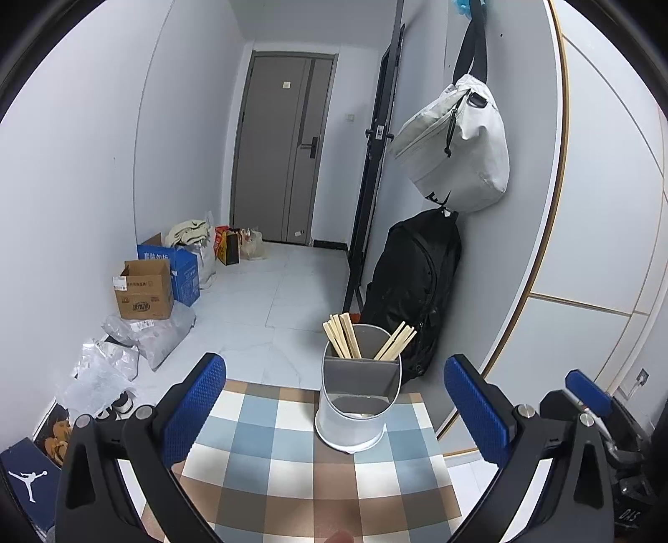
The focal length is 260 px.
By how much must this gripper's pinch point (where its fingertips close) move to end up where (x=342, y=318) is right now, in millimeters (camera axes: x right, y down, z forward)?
(13, 9, 224)

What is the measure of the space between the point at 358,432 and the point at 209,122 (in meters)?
2.162

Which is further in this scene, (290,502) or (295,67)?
(295,67)

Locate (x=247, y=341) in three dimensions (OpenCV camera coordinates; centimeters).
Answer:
(-40.7, 26.1, 116.0)

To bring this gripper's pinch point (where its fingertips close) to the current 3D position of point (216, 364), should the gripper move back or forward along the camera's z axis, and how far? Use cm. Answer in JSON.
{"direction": "back", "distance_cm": 3.2}

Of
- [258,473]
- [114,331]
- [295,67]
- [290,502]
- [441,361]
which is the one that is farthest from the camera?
[295,67]

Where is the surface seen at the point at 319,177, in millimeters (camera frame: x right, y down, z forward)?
(-130, -1032, 2281)

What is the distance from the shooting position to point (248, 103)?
6.229 feet

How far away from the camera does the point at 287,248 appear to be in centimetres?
239.2

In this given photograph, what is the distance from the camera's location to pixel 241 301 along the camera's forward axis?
1.452m

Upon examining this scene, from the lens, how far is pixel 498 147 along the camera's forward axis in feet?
1.062

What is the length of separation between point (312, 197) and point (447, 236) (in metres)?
2.049

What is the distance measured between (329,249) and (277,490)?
2352 mm

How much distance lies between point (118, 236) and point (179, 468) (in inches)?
43.22

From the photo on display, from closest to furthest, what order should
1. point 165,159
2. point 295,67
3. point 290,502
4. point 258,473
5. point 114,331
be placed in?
point 290,502 < point 258,473 < point 114,331 < point 165,159 < point 295,67

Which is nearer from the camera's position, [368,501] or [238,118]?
[368,501]

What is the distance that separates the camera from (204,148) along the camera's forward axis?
1604 millimetres

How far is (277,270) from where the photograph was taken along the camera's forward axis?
6.336 feet

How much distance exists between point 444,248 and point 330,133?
2094 millimetres

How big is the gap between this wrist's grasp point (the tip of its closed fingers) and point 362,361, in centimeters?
23.1

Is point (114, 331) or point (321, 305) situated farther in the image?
point (321, 305)

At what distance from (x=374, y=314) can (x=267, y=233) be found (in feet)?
6.891

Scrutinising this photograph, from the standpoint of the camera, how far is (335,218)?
2.465m

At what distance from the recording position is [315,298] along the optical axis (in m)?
1.623

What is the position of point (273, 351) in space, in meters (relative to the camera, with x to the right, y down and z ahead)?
(-0.271, 0.295, 1.133)

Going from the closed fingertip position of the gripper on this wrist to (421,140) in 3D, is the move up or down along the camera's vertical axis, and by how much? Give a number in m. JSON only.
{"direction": "up", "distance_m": 0.276}

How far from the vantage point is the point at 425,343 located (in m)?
0.568
